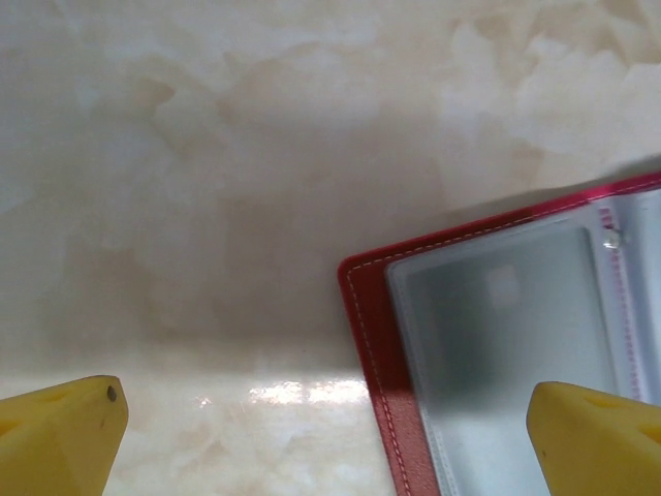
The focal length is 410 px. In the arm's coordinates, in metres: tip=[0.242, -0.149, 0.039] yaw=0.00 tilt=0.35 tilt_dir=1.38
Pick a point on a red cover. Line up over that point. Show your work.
Red cover: at (362, 274)
Where the gripper would land: (320, 353)
Gap right in the image ≈ 0.012 m
Gap up in the image ≈ 0.024 m
Image right, in the arm's axes = (cos(yaw), sin(yaw)) = (cos(0.00), sin(0.00)) = (1.000, 0.000)
Image up, in the arm's axes = (-sin(yaw), cos(yaw)) = (0.000, 1.000)
Move = gap right · image right + gap up · image up = 0.012 · (1.000, 0.000) + 0.024 · (0.000, 1.000) = (0.012, 0.024) m
Target = tip + move = (0.242, -0.149) + (0.012, 0.024) = (0.254, -0.125) m
Distance to move = √(0.012² + 0.024²) = 0.027 m
Lined up before moving (within 0.02 m)? 0.027 ≥ 0.02, so no
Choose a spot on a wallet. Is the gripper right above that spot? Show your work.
Wallet: at (469, 314)
Where the gripper would land: (320, 353)
Gap right in the image ≈ 0.045 m
Gap up in the image ≈ 0.012 m
Image right, in the arm's axes = (cos(yaw), sin(yaw)) = (cos(0.00), sin(0.00)) = (1.000, 0.000)
Image up, in the arm's axes = (-sin(yaw), cos(yaw)) = (0.000, 1.000)
Move = gap right · image right + gap up · image up = 0.045 · (1.000, 0.000) + 0.012 · (0.000, 1.000) = (0.045, 0.012) m
Target = tip + move = (0.242, -0.149) + (0.045, 0.012) = (0.287, -0.137) m
Distance to move = √(0.045² + 0.012²) = 0.047 m
Lined up (within 0.02 m)? 0.047 ≥ 0.02, so no
